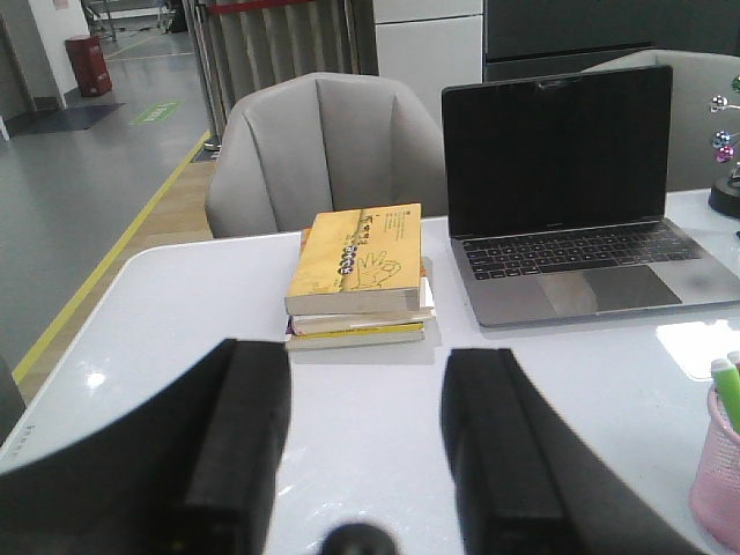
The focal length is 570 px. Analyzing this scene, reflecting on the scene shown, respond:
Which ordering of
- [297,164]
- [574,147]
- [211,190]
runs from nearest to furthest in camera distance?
[574,147] → [211,190] → [297,164]

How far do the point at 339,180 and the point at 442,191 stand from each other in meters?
0.223

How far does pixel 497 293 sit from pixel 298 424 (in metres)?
0.282

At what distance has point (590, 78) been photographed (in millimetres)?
736

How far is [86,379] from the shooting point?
61.4 cm

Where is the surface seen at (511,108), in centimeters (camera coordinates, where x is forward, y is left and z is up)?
(74.3, -18.4, 18.8)

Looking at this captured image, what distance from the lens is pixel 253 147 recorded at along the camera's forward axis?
1.084m

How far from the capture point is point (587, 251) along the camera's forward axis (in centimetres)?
73.4

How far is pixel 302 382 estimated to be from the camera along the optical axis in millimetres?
579

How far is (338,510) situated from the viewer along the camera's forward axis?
1.457ft

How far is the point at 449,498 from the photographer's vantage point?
44.2cm

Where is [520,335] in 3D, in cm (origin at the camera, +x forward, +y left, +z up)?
(61.1, -16.1, -9.0)

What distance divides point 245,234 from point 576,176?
588 millimetres

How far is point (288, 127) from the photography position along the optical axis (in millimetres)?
1105

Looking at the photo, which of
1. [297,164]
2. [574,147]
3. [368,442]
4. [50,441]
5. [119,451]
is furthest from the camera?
[297,164]

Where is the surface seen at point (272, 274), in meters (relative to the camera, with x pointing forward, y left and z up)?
(0.775, 0.135, -0.031)

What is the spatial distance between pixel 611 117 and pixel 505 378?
0.741 m

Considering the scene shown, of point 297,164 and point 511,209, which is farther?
point 297,164

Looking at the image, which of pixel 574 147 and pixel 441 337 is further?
pixel 574 147

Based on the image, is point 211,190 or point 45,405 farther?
point 211,190

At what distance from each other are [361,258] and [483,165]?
0.233 m

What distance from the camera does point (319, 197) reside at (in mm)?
1150

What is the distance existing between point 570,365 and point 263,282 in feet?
1.315
